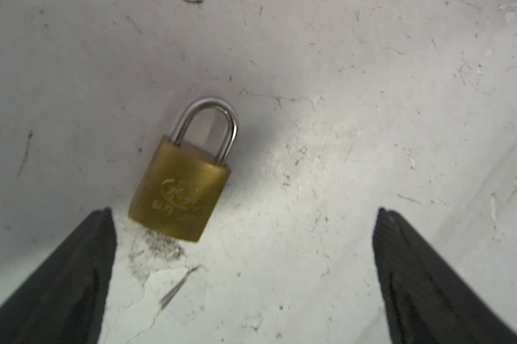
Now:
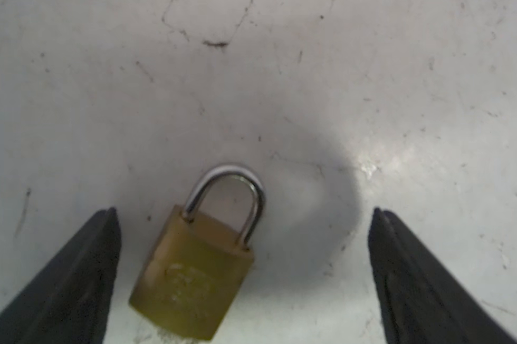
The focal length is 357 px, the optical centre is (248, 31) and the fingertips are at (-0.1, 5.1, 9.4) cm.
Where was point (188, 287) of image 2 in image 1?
[178, 197]
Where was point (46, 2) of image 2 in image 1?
out of view
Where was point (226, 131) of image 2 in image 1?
[203, 73]
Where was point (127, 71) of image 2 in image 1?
[119, 25]
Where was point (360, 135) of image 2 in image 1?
[307, 72]
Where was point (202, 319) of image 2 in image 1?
[191, 223]
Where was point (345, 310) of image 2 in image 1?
[299, 211]
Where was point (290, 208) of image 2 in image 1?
[255, 132]
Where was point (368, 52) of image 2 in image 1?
[312, 7]
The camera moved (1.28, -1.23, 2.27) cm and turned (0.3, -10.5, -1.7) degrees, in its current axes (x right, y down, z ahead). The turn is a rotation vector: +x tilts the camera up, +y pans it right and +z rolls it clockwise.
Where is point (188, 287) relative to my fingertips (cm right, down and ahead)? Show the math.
In image 1: (178, 197)
Lens distortion: small
With the camera's turn undone = (178, 197) rotated by (-0.3, 10.5, 1.7) degrees = (239, 195)
Parallax in y = 195 - 287 = -92 px
Pixels from centre = 195 - 31 = 164 px
Depth = (focal length * move down - pixels from centre * move ahead) / parallax = (357 * (-1.23) - 164 * 2.27) / (-92) = (-439.11 - 372.28) / (-92) = -811.39 / (-92) = 8.8 cm
Right of the camera ~ -1.5 cm
Down from the camera ~ 6.0 cm
Offset = (right, down, depth) - fingertips = (-1.5, 6.0, 8.8) - (-0.1, 5.1, 9.4) = (-1.4, 0.9, -0.6) cm
Between the fingers? yes
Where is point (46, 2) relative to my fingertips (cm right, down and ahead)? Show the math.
In image 1: out of view, so can't triangulate
Depth by eye ~ 9.3 cm
Right of the camera = (x - centre x) * depth / focal length = (46 - 248) * 9.3 / 357 = -5.3 cm
Down from the camera = (y - centre y) * depth / focal length = (2 - 31) * 9.3 / 357 = -0.8 cm
Offset = (right, down, depth) - fingertips = (-5.3, -0.8, 9.3) - (-0.1, 5.1, 9.4) = (-5.2, -5.9, -0.1) cm
Between the fingers? no
